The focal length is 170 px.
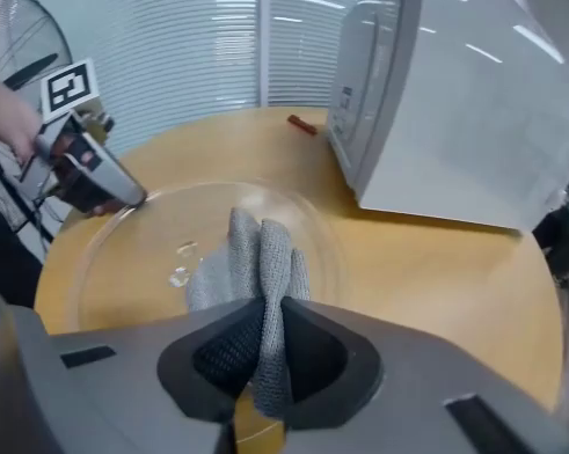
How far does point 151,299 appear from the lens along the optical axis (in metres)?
0.114

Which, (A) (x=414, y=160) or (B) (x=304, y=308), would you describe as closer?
(B) (x=304, y=308)

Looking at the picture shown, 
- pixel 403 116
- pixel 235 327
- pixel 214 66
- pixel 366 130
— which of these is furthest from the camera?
pixel 214 66

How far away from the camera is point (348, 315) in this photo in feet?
0.273

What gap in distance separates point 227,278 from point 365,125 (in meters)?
0.191

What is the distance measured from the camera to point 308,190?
0.726ft

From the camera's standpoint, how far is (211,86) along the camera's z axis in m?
0.518

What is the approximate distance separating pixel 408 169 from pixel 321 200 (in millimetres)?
101

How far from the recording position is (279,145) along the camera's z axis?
1.052ft

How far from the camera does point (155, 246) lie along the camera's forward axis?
14.8 cm

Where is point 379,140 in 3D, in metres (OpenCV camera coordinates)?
(0.083, -0.073, 0.131)

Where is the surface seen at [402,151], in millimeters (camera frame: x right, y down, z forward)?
(101, -62, 125)

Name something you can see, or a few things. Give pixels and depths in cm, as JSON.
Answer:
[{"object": "grey knit cloth", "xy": [248, 254], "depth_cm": 12.3}]

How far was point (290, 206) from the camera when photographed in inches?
7.73

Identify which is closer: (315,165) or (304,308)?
(304,308)

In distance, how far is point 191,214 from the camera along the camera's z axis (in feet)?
0.587

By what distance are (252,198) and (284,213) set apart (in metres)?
0.045

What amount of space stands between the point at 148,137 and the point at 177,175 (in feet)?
1.927
